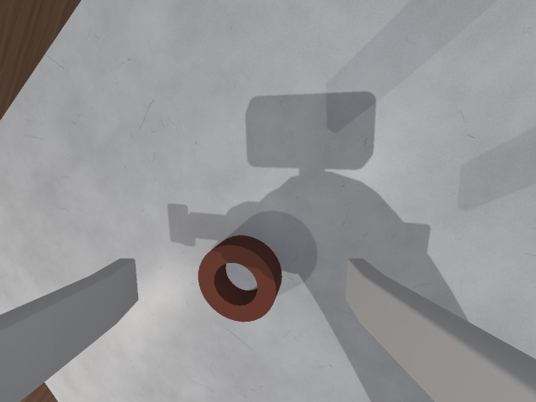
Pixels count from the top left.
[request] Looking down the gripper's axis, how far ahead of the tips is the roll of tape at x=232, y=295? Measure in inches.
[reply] 2.0 in
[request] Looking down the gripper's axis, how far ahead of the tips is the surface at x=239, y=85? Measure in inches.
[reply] 2.1 in
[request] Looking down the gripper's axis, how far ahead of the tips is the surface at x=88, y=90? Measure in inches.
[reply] 3.5 in
